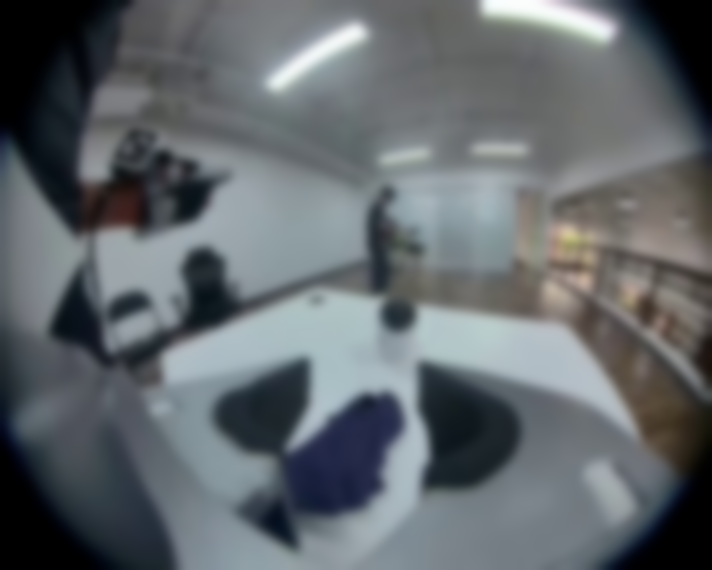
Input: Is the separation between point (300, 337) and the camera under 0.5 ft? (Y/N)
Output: N.
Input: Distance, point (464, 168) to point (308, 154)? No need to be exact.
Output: 12 ft.
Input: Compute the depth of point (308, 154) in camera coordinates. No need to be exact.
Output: 8 ft.
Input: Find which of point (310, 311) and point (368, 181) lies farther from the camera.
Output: Point (368, 181).
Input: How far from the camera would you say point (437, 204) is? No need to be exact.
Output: 13 ft.
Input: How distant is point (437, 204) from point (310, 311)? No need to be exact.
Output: 14 ft.
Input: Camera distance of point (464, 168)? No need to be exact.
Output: 11 ft.
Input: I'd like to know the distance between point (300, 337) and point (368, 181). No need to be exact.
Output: 16 ft.
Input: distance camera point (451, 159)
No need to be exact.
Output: 11 ft.
